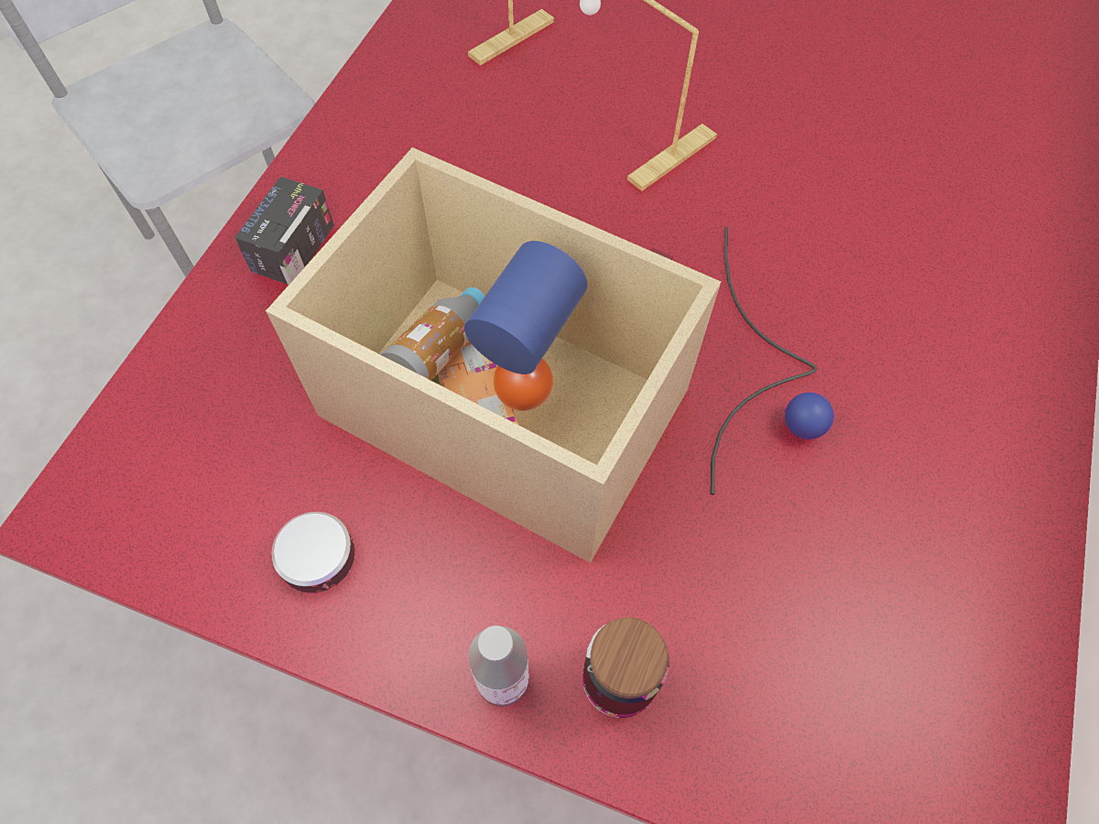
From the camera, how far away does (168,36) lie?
257.1 cm

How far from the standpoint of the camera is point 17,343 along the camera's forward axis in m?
2.021

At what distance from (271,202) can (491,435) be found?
0.529 meters

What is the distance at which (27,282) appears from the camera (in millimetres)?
2111

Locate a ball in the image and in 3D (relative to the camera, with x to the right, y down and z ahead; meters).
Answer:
(809, 416), at (0.303, 0.005, 0.963)

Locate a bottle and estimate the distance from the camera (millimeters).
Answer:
(435, 335), 900 millimeters

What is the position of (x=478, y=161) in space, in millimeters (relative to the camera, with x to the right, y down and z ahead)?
(-105, -371, 1223)

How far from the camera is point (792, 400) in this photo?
0.986 meters

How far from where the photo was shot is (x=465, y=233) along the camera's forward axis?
98.9 cm

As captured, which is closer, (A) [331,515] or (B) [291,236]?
(A) [331,515]

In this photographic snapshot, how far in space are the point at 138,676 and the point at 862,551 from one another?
1.421 metres

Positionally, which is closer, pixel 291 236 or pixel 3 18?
pixel 291 236

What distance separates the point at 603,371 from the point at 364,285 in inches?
12.27

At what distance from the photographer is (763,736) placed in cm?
84.3

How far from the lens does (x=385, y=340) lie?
1056mm

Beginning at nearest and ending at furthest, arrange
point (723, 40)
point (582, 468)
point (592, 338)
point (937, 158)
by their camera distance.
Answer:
point (582, 468) → point (592, 338) → point (937, 158) → point (723, 40)

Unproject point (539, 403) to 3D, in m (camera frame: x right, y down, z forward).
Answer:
(-0.011, -0.010, 0.905)

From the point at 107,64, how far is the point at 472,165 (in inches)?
75.07

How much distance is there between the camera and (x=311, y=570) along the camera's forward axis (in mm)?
886
